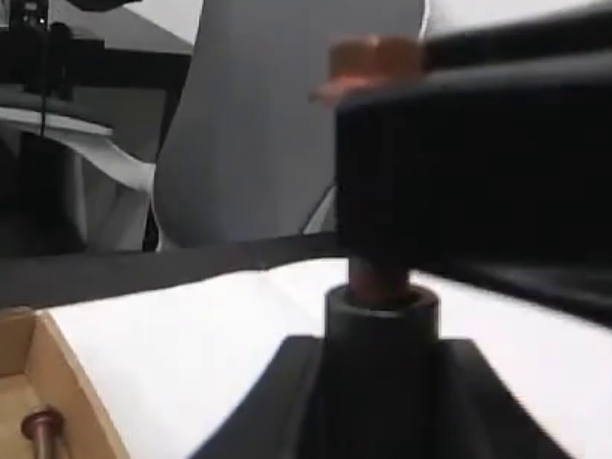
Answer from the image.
Query: Okay, the surface at 386,423 versus the surface at 11,250: which one's closer to the camera?
Result: The surface at 386,423.
Query: Tell me the distance between the camera and the loose bolt at 42,456. A rough figure will do.
Result: 39 cm.
Query: the depth at the surface at 306,71? A rough figure will do.
Result: 101 cm.
Query: Please report the distance between the lens and the surface at 609,82. A rough figure will do.
Result: 8 cm.
